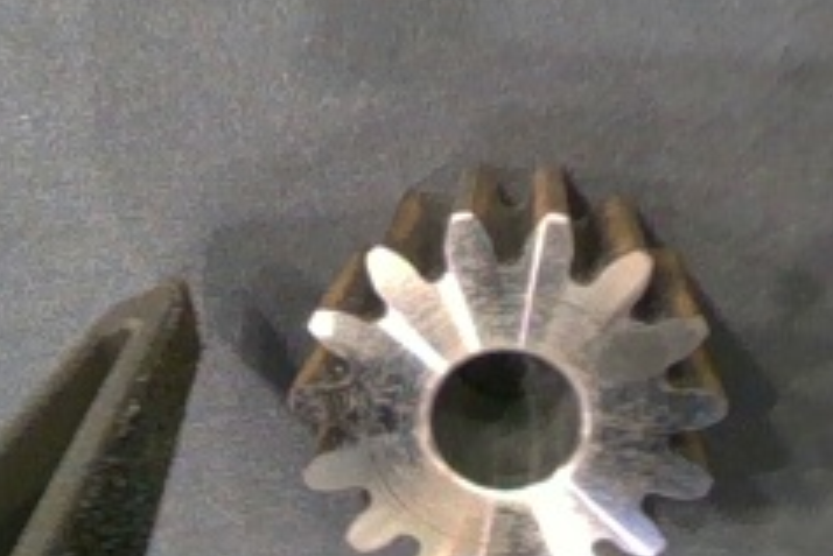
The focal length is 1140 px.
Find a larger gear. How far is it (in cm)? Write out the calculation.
Pixel: (509, 396)
Opposite edges: (405, 537), (641, 228)
Apparent span = √((641 − 405)² + (537 − 228)²) = 389 px
True span ≈ 4.0 cm
Depth = focal length × true span ÷ apparent span = 1140 × 4.0 ÷ 389 = 11.7 cm
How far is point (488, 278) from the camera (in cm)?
11.0
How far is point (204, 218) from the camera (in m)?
0.130
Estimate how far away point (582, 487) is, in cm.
11.5
